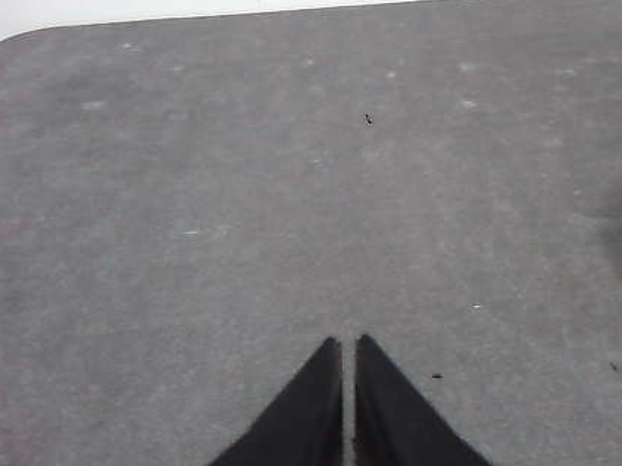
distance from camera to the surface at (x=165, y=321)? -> about 32.0 centimetres
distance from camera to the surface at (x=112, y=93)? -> about 55.1 centimetres
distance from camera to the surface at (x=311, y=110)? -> about 49.6 centimetres
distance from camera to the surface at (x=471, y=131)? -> about 44.9 centimetres
